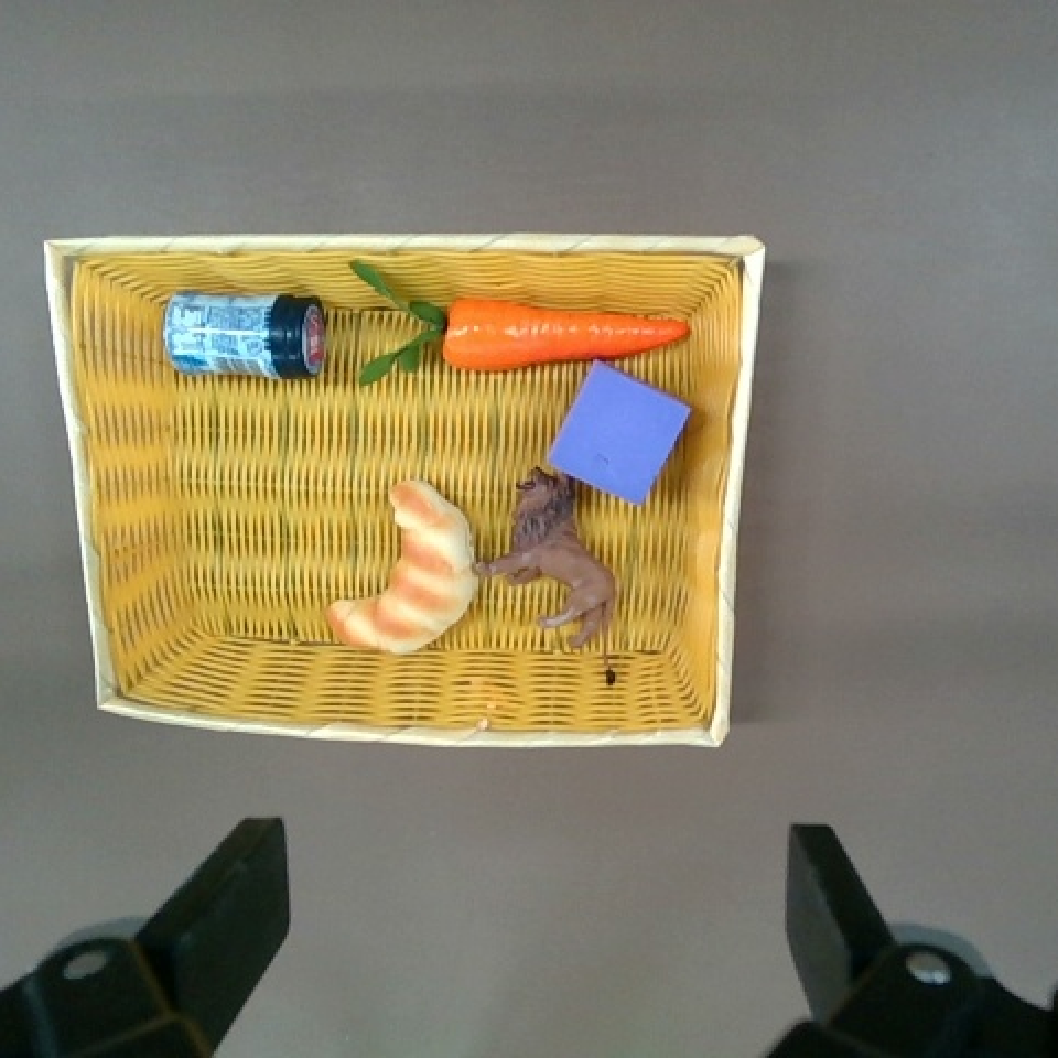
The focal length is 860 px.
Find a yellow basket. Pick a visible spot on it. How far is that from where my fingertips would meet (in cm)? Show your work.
Where the fingertips would meet: at (546, 843), depth ≈ 16.4 cm
Yellow basket: at (91, 508), depth ≈ 49.5 cm
Ahead = object depth − fingertip depth = 49.5 − 16.4 = 33.1 cm
Right of the fingertips ≈ -28.8 cm
Down from the fingertips ≈ -7.4 cm
Straight-line distance = √(ahead² + right² + down²) = √(33.1² + (-28.8)² + (-7.4)²) = 44.5 cm
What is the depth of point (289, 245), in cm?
45.4
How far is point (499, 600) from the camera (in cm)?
55.3
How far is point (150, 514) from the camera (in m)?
0.533
